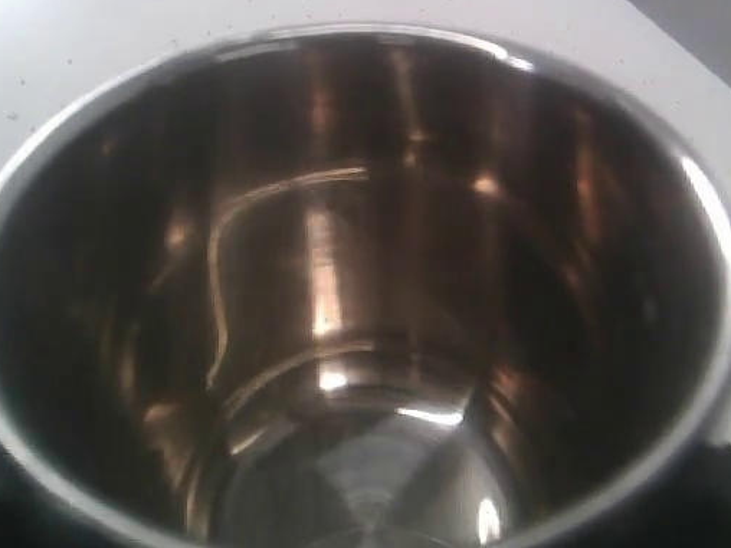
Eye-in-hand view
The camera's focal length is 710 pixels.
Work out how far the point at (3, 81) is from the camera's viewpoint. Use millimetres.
The point at (3, 81) sits about 347 millimetres away.
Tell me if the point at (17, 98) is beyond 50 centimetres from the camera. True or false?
False
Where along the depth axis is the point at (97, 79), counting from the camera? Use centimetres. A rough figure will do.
The camera is 36 centimetres from the point at (97, 79).
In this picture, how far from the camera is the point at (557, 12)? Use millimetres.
448 millimetres, roughly.
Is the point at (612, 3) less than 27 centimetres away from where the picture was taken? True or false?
False
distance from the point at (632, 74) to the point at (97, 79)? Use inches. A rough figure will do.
Close to 12 inches.
